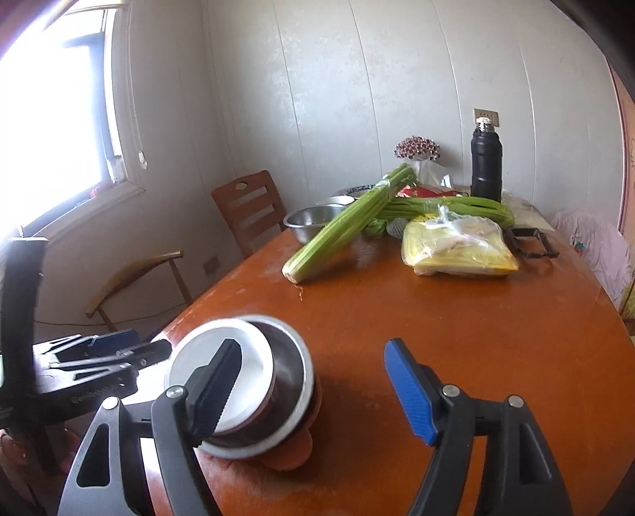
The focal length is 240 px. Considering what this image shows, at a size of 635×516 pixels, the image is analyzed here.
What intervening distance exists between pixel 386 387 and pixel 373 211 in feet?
1.18

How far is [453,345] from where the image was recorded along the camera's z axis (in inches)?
10.16

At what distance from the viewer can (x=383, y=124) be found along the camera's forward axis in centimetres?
92.1

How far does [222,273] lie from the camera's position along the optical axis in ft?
4.47

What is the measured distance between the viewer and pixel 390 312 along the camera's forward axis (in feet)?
1.10

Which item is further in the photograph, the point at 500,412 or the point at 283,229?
the point at 283,229

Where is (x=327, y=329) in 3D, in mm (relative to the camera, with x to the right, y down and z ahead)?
(18, 71, 330)

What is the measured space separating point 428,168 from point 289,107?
2.791ft

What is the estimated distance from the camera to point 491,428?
59mm

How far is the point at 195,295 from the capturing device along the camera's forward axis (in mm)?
1192

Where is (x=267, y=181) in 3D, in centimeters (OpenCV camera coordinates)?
(-26.1, -53.2, 126.4)

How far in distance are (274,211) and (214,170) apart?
43.4cm

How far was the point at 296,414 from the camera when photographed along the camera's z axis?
0.541ft

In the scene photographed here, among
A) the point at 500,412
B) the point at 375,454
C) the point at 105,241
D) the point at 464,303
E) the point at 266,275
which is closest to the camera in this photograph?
the point at 500,412

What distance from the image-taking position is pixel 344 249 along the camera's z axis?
532 mm

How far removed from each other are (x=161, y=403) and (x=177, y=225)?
3.930 ft

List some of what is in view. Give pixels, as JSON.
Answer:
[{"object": "white bowl", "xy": [246, 381]}]
